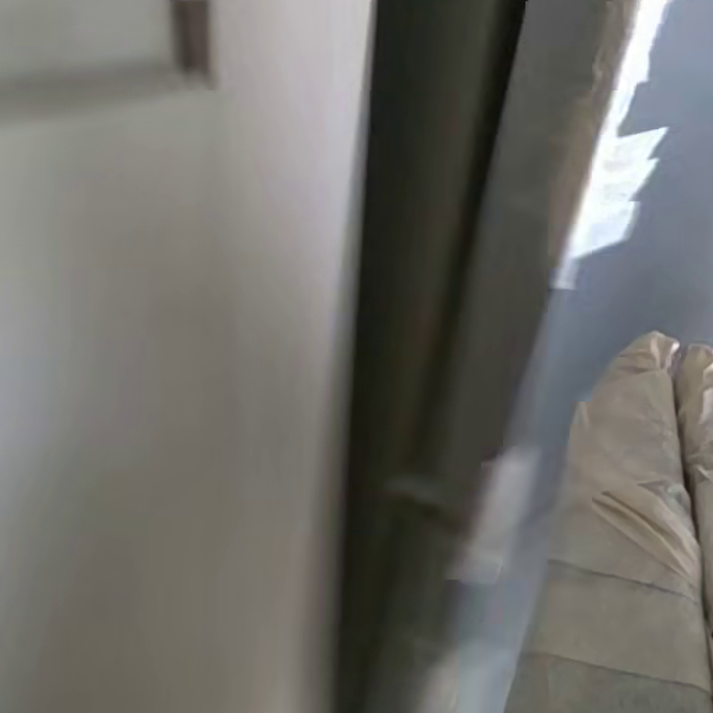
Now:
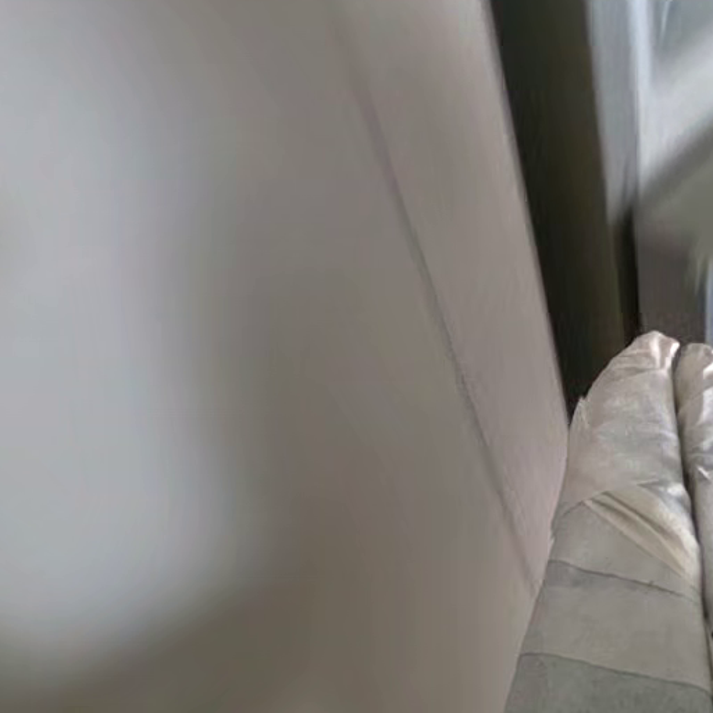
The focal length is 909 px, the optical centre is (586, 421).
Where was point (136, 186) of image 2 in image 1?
[18, 494]
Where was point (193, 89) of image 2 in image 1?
[97, 424]
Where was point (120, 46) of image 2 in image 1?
[50, 394]
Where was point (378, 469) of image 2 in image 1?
out of view
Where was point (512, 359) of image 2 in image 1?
[292, 630]
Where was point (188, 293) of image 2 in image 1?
[27, 577]
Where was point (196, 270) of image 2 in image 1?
[42, 558]
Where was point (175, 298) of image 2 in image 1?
[14, 581]
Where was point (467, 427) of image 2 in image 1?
[234, 688]
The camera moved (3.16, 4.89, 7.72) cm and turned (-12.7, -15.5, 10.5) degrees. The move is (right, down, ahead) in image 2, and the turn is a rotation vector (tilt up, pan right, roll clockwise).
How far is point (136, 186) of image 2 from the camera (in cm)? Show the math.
Match in image 1: (18, 494)
Lens distortion: small
Corrected for the turn = (18, 494) rotated by (12.7, 15.5, -10.5) degrees = (320, 365)
Shift in x = 320 − 136 = 184 px
Pixels from centre = 320 − 586 = -266 px
Depth = (focal length × move right − pixels from centre × move ahead) / shift = (909 × 3.16 − (-266) × 7.72) / 184 = (2872.44 − (-2053.52)) / 184 = 4925.96 / 184 = 26.8 cm
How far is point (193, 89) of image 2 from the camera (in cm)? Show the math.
Match in image 1: (97, 424)
Lens distortion: small
Corrected for the turn = (97, 424) rotated by (12.7, 15.5, -10.5) degrees = (365, 290)
Shift in y = 290 − 89 = 201 px
Pixels from centre = 290 − 421 = -131 px
Depth = (focal length × move down − pixels from centre × move ahead) / shift = (909 × 4.89 − (-131) × 7.72) / 201 = (4445.01 − (-1011.32)) / 201 = 5456.33 / 201 = 27.1 cm
